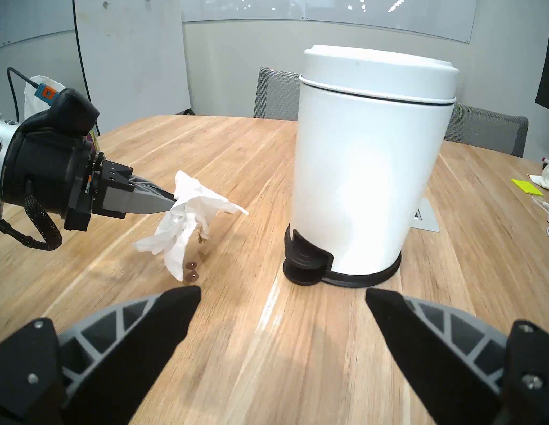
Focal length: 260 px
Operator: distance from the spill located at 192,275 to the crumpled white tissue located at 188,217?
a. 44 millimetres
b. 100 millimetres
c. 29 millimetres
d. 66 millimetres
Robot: b
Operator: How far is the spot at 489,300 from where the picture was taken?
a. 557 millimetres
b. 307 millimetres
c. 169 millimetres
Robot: b
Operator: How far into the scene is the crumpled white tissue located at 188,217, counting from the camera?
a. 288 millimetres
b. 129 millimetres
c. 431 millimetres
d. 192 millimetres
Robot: a
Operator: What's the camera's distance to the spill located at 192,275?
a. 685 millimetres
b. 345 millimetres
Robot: b
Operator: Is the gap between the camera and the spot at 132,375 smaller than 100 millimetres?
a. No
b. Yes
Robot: b
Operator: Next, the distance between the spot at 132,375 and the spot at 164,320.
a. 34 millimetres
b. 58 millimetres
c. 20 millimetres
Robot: c
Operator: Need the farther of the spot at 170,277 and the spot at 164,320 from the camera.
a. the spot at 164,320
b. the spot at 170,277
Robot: b
